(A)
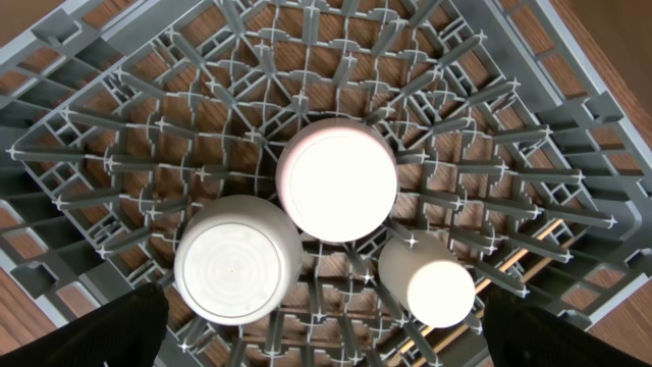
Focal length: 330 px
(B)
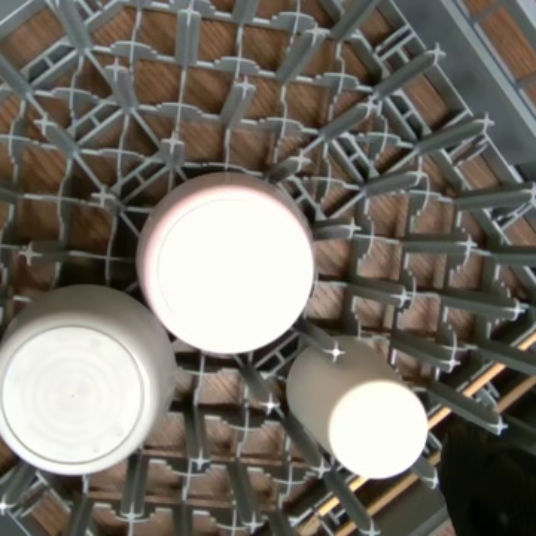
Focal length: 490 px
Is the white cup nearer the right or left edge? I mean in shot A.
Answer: right
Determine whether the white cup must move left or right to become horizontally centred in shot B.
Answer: left
